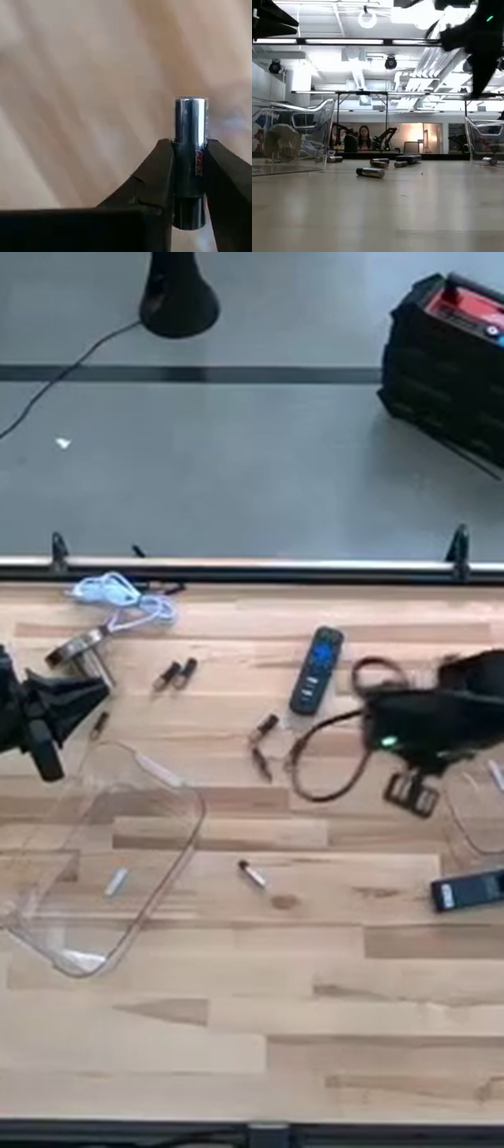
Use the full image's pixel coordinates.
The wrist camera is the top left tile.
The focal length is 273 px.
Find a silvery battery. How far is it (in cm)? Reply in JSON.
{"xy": [191, 135], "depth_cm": 9.6}
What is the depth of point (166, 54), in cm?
23.9
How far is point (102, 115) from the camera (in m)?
0.234
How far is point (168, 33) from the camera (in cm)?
23.8
